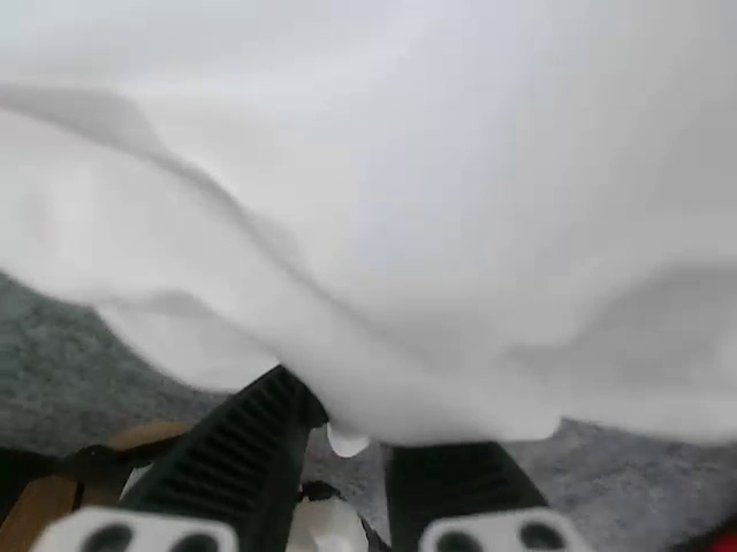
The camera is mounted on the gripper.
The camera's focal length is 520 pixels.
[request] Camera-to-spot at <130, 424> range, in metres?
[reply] 0.195
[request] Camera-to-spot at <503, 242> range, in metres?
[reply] 0.096
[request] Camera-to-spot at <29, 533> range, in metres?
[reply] 0.233
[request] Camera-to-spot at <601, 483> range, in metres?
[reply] 0.167
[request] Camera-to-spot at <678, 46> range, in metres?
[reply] 0.073
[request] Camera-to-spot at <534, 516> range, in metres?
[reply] 0.078
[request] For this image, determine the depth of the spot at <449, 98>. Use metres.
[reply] 0.084
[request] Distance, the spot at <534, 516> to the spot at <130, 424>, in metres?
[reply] 0.166
